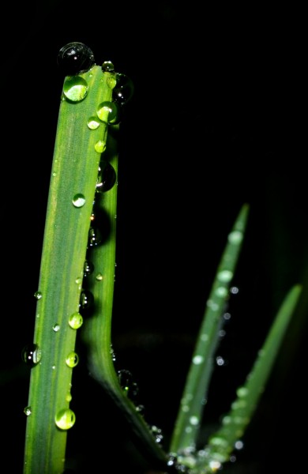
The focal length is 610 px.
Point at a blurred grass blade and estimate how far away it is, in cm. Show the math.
Location: (104, 313)
Edge pixels: (111, 128), (159, 467)
Span in pixels = √((159 − 111)² + (467 − 128)²) = 342 px
True span ≈ 2.4 cm
Depth = focal length × true span ÷ span in pixels = 610 × 2.4 ÷ 342 = 4.3 cm
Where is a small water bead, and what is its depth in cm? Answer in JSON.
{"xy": [75, 58], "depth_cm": 4.0}
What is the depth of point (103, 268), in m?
0.041
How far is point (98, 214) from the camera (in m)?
0.042
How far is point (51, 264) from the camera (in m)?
0.039
